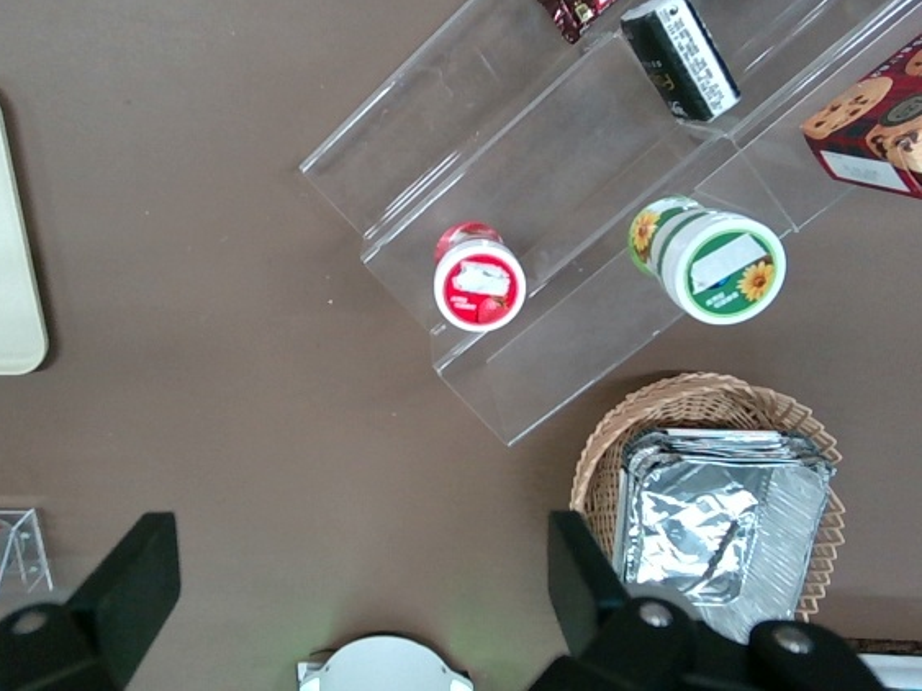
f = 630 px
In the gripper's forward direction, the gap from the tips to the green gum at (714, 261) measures 162mm.
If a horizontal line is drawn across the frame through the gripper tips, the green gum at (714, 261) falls above it.
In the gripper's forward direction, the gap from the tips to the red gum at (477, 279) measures 228mm.
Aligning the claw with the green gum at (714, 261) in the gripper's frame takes 161mm right and 52mm up.
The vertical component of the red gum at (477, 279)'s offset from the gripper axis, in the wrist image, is 36mm up.
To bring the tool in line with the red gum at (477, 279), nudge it right.
